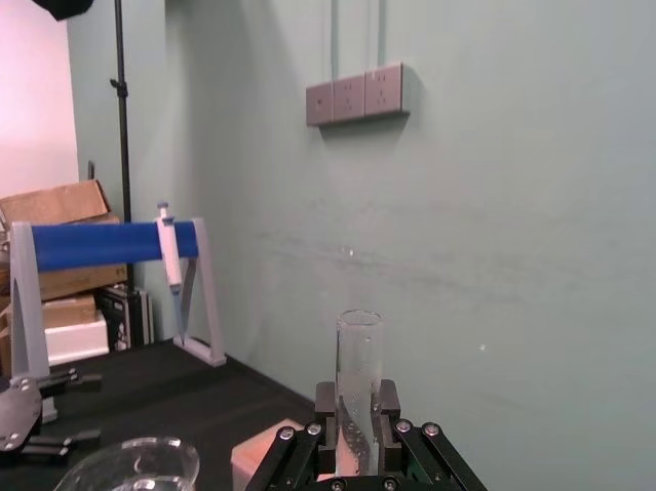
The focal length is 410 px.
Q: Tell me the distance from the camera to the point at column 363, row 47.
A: The depth is 860 millimetres.
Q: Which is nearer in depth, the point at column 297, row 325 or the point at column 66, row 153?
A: the point at column 297, row 325
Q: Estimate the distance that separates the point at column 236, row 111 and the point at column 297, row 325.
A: That's roughly 659 millimetres.
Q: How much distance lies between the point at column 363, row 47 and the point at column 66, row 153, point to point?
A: Close to 2260 millimetres.
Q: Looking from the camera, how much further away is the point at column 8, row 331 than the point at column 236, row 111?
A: by 302 millimetres
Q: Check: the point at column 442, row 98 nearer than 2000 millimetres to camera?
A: yes
